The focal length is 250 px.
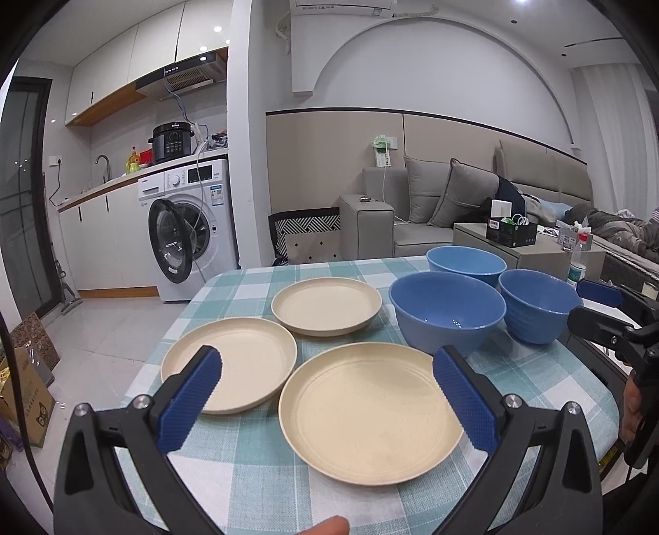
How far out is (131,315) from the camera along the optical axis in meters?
1.30

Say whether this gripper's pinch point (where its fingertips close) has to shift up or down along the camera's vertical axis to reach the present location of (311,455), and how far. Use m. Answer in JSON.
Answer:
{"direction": "down", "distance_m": 0.135}

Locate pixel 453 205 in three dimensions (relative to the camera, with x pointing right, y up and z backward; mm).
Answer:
(764, 417, -1366)

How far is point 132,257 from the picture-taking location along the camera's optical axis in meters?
1.43

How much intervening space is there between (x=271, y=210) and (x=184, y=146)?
0.83m

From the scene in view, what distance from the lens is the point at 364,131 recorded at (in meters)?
1.67

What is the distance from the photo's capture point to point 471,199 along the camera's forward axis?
4.317 ft

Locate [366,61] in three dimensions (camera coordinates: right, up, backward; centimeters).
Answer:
(30.7, 168.4, -146.3)

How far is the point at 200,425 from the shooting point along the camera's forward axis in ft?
0.74

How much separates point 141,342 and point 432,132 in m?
2.46

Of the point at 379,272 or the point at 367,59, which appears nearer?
the point at 379,272

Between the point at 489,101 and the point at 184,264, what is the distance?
270.8cm

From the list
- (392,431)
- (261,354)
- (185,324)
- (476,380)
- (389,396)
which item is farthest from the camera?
(185,324)

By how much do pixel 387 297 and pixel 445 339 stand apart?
243 millimetres

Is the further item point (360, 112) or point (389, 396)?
point (360, 112)

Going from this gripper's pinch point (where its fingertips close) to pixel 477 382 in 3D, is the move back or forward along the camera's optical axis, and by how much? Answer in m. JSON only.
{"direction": "back", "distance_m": 0.055}

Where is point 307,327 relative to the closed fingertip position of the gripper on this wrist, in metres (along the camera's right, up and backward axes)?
(-0.033, -0.056, -0.288)

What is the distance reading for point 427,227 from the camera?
1.51 metres

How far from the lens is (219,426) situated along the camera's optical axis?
227 mm

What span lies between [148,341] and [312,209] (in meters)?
1.43

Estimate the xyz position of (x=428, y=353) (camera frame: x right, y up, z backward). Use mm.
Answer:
(129, -102, -293)

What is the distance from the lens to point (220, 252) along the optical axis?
137.1 centimetres

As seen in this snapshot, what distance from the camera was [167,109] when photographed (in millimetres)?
1478

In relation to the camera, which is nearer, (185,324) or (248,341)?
(248,341)

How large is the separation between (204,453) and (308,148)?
1.87 meters

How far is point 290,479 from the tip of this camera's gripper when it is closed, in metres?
0.17

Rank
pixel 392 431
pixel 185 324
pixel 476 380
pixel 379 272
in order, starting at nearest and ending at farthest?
pixel 476 380 → pixel 392 431 → pixel 185 324 → pixel 379 272
